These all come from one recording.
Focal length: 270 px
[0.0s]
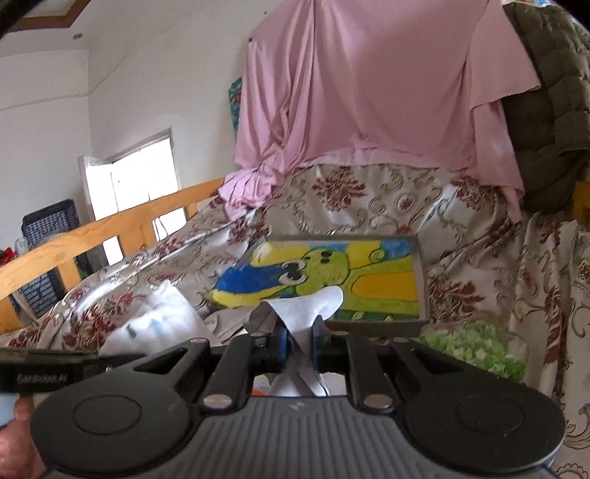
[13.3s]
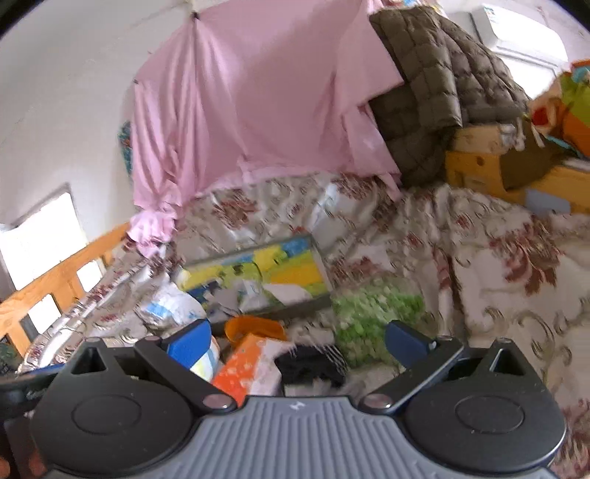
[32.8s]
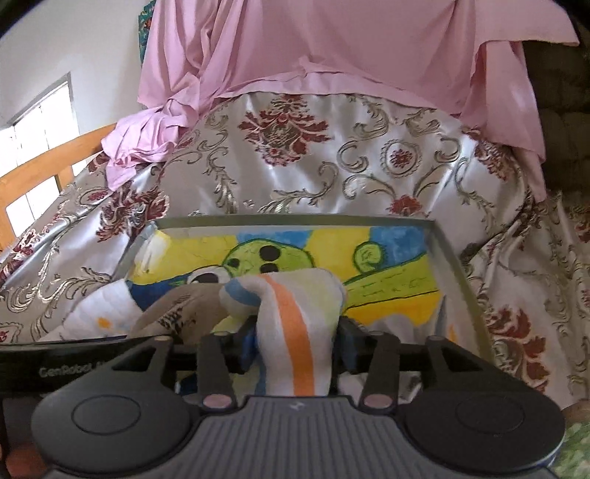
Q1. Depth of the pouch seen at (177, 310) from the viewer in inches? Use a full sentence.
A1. Relative to the camera, the pouch seen at (177, 310) sits at a depth of 7.5 inches.

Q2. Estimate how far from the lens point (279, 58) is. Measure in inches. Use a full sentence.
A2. Point (279, 58) appears at a camera distance of 23.4 inches.

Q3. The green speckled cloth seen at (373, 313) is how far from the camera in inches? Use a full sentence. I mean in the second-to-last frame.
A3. The camera sees the green speckled cloth seen at (373, 313) at a depth of 13.8 inches.

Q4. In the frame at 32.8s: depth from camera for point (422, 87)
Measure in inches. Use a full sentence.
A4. Point (422, 87) has a depth from the camera of 22.7 inches.

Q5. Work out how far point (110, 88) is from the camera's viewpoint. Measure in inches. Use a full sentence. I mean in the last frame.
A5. The estimated depth of point (110, 88) from the camera is 30.2 inches.

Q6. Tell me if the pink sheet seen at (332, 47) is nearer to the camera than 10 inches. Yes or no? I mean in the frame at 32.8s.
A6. No.

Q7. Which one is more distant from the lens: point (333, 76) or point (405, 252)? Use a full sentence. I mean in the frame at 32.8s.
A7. Of point (333, 76) and point (405, 252), the one with the larger depth is point (333, 76).

